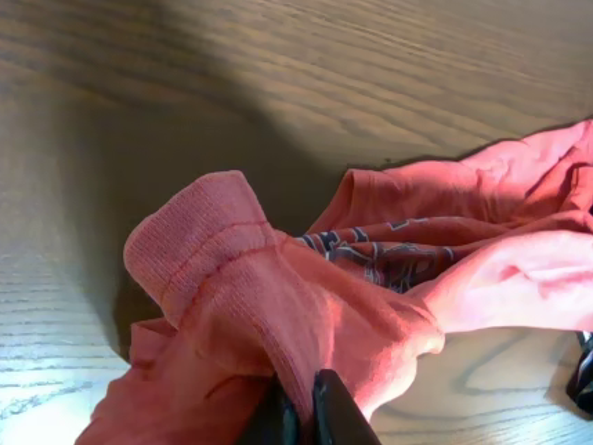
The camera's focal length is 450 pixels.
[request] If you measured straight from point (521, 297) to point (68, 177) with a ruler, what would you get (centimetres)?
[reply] 36 centimetres
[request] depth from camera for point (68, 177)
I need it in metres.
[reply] 0.29 metres
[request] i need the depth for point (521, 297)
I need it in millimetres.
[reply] 379 millimetres
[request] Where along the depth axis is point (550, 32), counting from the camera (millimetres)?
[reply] 475 millimetres
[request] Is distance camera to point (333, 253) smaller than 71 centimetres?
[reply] yep
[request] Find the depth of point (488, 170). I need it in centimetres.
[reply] 43 centimetres
